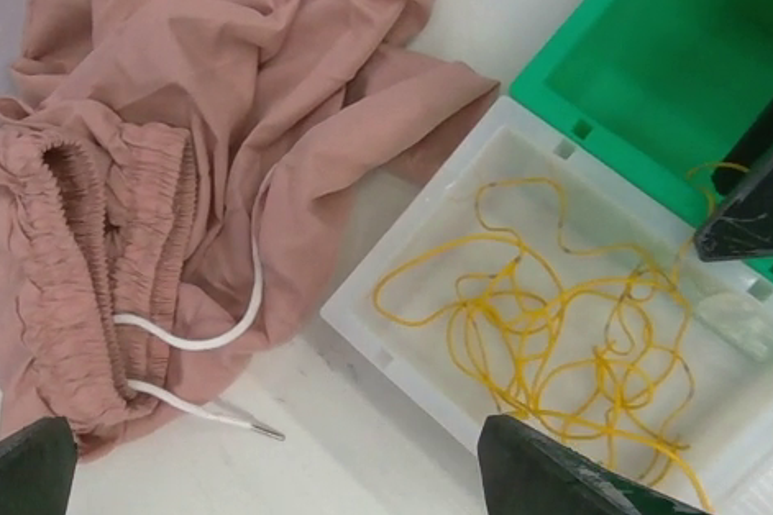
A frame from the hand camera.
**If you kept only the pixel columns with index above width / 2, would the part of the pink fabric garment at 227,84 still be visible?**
No

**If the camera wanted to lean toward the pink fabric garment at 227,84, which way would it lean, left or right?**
Left

